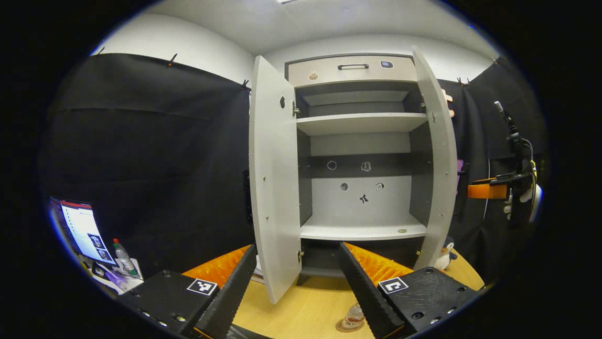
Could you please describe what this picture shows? A wide-angle view shows a pale cabinet with its two doors open and mostly empty shelves, with dark cloth hung on both sides and black and orange gripper fingers in the foreground.
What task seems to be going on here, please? Possibly opening or closing a cupboard
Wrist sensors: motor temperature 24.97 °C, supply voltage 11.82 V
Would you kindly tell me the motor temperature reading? The motor temperature reading is 24.97 °C.
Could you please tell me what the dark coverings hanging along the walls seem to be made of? Black fabric
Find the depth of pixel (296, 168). 20.5 in
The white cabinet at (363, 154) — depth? 28.0 in
